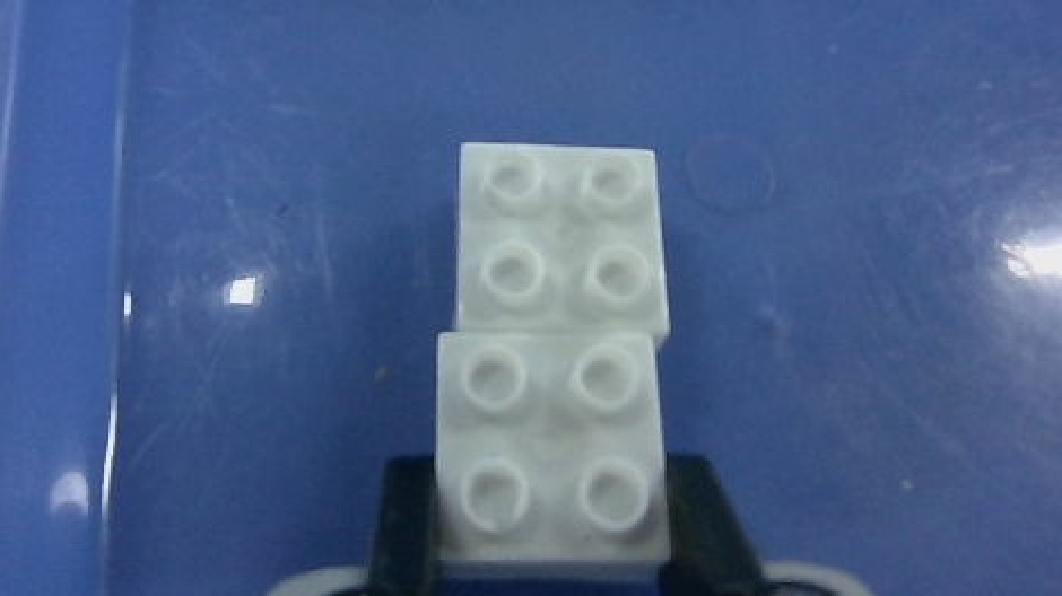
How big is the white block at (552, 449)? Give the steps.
Real size ≈ 3.2 cm
Edges: (552, 335), (552, 576)
Apparent size = 576 − 335 = 241 px
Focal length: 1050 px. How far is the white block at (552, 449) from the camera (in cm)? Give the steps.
Depth = focal length × real size / apparent size = 1050 × 3.2 / 241 = 13.9 cm
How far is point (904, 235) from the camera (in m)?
0.189
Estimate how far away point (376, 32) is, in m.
0.206
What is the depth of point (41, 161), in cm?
17.3
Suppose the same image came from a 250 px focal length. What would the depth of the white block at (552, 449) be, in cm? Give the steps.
Depth = focal length × real size / apparent size = 250 × 3.2 / 241 = 3.3 cm
